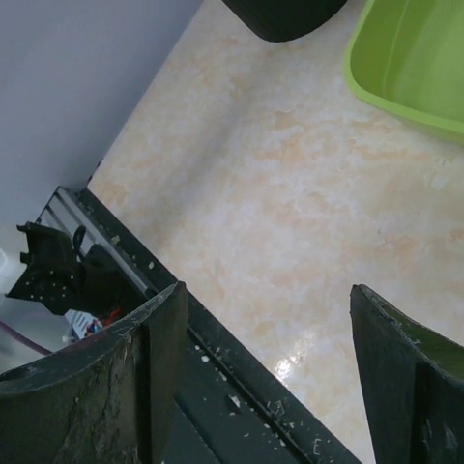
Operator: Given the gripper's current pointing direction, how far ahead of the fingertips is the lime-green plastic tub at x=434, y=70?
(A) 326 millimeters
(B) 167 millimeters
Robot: (A)
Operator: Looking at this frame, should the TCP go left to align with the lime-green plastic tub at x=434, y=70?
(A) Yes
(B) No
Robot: (B)
